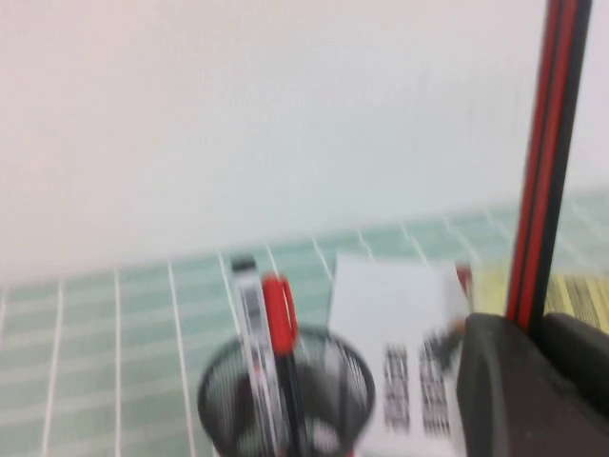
Less than 610 mm from the camera: is that where the holder at (225, 407) is? Answer yes or no.
Answer:
Yes
What's the camera's distance to pixel (271, 337)? Answer in a sentence.
Answer:
Its depth is about 294 mm.
distance from camera to pixel (442, 322)? Answer in a sentence.
Answer:
It's about 501 mm away.
